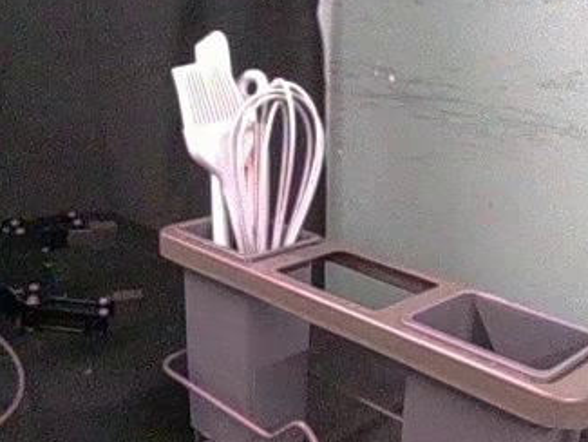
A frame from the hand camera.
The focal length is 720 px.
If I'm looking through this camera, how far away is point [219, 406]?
0.366 meters
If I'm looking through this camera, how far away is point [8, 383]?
0.527 meters
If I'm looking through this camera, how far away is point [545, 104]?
0.803 meters
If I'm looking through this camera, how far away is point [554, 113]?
0.797 meters
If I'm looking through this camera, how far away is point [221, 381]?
0.377 meters
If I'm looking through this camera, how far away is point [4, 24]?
0.798 meters
